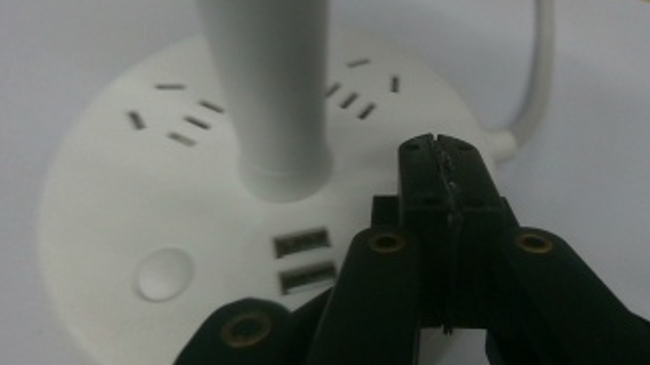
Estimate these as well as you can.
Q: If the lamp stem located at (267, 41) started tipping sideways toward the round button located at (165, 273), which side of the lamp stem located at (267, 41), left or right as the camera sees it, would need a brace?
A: left
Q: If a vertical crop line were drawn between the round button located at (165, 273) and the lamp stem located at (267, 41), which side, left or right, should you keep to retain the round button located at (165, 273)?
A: left
